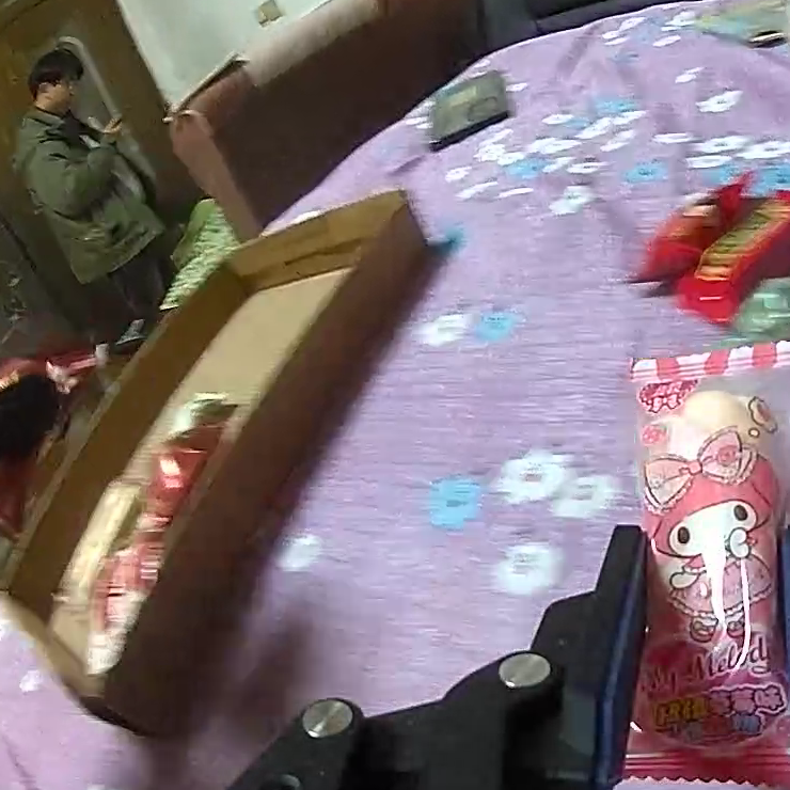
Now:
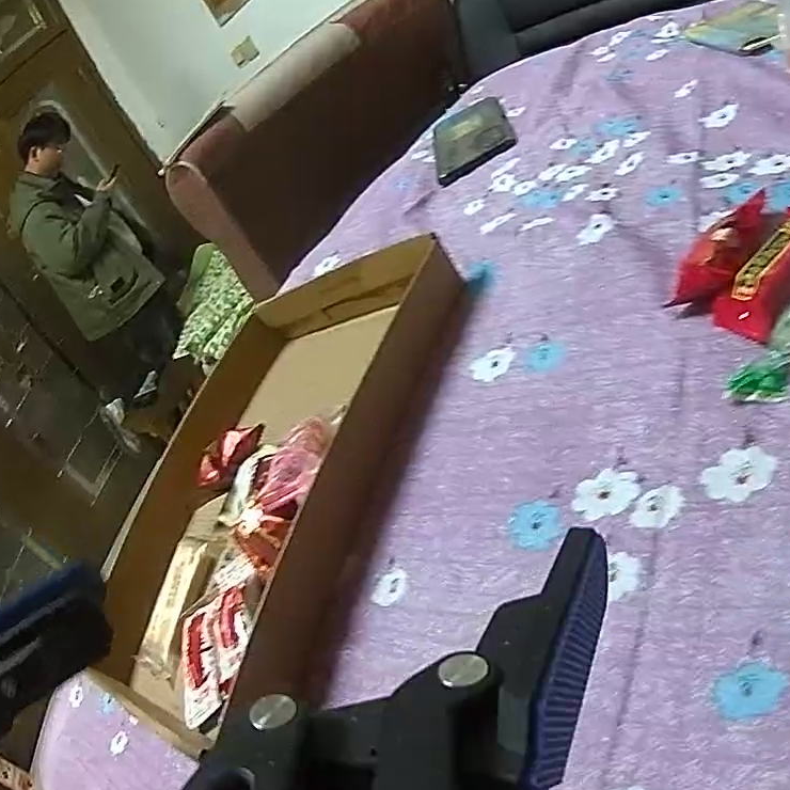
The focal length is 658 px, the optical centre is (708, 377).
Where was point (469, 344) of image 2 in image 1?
[422, 307]
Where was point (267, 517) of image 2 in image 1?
[189, 466]
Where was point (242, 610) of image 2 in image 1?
[153, 558]
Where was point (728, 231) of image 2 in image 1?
[706, 208]
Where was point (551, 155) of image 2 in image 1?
[542, 128]
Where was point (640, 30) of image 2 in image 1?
[652, 17]
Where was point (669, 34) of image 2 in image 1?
[681, 23]
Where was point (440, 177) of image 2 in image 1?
[431, 143]
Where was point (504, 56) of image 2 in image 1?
[518, 36]
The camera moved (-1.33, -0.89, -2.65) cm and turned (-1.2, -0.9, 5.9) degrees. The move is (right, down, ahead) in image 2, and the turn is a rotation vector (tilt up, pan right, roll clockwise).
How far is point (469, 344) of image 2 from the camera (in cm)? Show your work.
In image 1: (422, 307)
Lens distortion: too large to triangulate
Estimated depth ≈ 33.4 cm
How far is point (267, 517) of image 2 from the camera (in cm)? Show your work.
In image 1: (189, 466)
Lens distortion: too large to triangulate
Estimated depth ≈ 24.6 cm
